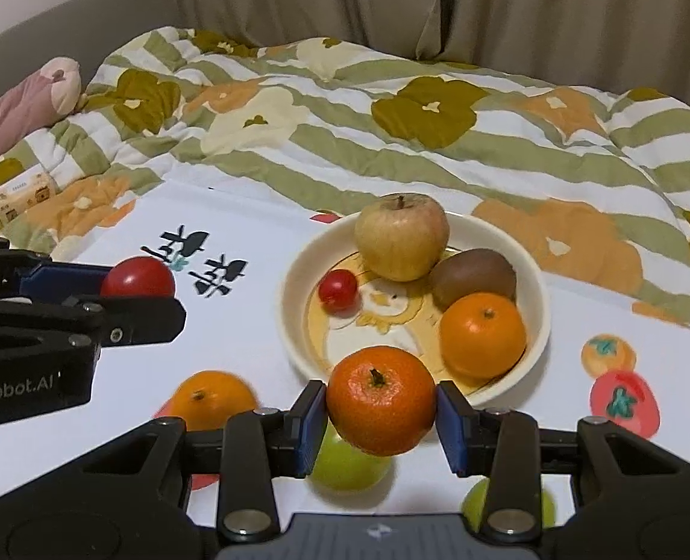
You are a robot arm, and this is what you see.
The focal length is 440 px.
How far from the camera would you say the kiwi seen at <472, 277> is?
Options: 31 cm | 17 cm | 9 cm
31 cm
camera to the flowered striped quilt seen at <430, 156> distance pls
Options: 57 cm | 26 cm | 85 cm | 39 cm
85 cm
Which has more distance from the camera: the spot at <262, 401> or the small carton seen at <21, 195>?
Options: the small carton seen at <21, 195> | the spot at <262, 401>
the small carton seen at <21, 195>
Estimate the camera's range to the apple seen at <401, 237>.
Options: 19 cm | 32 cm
32 cm
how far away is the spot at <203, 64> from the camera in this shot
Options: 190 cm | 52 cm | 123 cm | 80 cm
123 cm
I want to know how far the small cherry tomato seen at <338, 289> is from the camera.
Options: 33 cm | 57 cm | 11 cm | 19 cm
33 cm
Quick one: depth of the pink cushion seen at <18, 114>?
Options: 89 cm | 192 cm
89 cm
